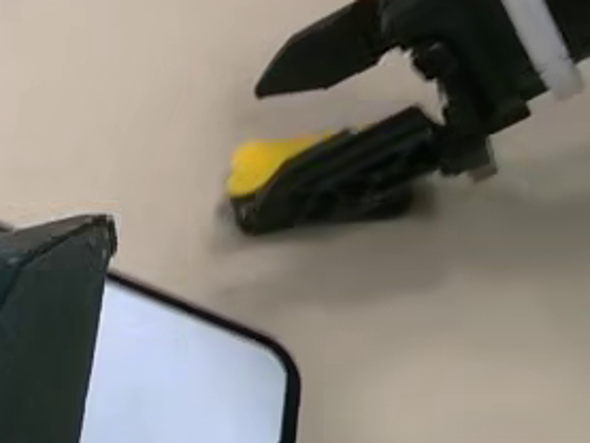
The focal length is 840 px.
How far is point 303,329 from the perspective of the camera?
29.6 cm

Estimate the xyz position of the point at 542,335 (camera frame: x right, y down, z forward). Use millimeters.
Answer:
(81, 37, 276)

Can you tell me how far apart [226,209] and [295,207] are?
1.65 inches

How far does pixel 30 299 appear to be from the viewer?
7.7 cm

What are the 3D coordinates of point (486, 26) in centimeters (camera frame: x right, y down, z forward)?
(6.3, -6.5, 27.4)

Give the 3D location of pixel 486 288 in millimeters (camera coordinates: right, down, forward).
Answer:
(67, 24, 296)

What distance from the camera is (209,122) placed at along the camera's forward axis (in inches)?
16.12

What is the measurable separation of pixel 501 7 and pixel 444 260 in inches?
3.72

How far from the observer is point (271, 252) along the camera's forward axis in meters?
0.33

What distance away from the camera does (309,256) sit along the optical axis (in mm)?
324

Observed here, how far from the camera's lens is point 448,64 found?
0.28 meters

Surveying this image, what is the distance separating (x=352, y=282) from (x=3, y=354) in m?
0.24

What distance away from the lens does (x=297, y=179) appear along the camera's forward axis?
1.033 feet

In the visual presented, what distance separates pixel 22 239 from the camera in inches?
3.43

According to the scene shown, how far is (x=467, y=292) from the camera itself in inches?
11.63
